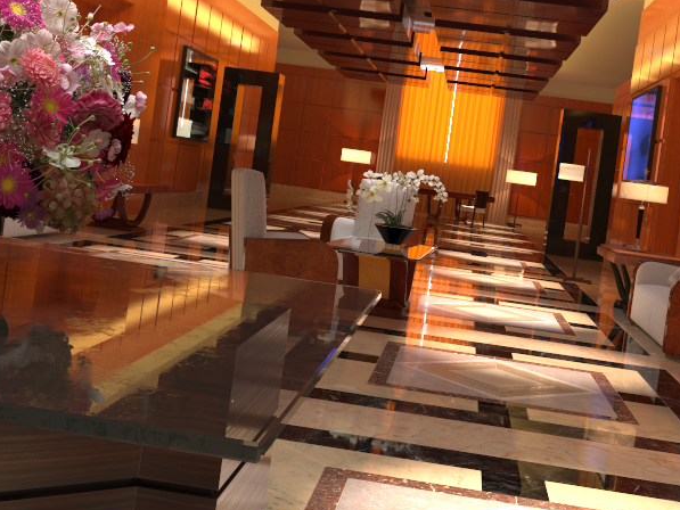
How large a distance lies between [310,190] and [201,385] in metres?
27.9

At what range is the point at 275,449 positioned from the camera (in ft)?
12.4

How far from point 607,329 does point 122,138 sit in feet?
22.7

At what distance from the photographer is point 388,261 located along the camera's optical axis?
7.26m

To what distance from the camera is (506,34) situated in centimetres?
1481

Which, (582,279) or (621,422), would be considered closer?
(621,422)

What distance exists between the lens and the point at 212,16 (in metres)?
16.9

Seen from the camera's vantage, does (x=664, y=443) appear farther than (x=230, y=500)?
Yes

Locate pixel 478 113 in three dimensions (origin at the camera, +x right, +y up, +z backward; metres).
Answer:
(3.95, 4.02, -28.32)

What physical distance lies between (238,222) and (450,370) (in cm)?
155

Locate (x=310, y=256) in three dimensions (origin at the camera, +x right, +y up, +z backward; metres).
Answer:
(-0.17, -0.01, -5.94)

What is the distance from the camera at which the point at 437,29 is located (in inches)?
590

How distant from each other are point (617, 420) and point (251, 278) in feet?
9.59

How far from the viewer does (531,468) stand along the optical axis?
395 centimetres

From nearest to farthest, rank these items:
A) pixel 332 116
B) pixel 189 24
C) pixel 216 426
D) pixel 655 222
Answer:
pixel 216 426
pixel 655 222
pixel 189 24
pixel 332 116

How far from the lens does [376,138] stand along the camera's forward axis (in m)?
28.9

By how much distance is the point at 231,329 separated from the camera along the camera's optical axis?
6.09 ft

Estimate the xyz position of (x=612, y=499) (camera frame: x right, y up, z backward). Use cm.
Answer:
(98, -88, -368)

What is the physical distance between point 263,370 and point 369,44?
17.0m

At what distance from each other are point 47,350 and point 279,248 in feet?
14.4

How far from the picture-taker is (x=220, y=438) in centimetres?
117

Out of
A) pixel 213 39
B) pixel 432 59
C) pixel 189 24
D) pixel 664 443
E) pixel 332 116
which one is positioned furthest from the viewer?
pixel 332 116
